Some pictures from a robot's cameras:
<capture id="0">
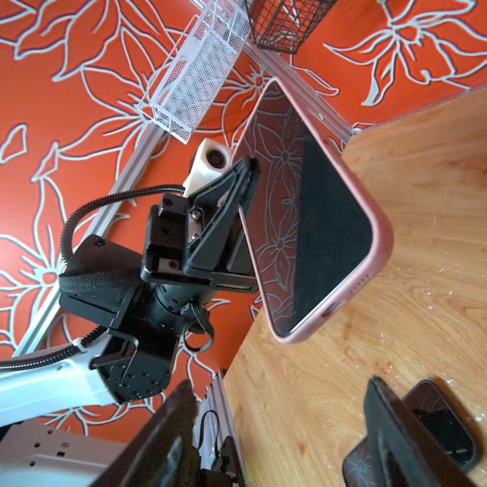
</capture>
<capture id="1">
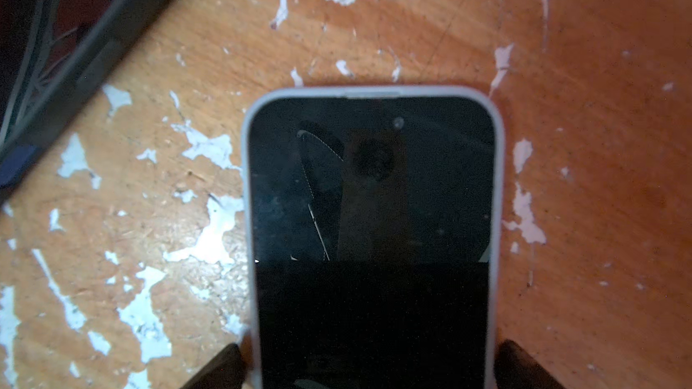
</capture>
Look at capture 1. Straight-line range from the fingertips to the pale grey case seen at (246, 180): 67 mm.
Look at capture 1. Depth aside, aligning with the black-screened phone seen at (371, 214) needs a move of 1 mm to the right and 46 mm up.
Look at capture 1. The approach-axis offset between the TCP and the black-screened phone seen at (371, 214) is 10 mm.
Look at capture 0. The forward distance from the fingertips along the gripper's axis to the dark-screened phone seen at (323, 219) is 45 mm.
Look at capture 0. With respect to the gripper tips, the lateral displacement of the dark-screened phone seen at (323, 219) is 19 mm to the right.
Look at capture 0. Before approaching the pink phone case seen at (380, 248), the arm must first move 34 mm to the right and 43 mm up.
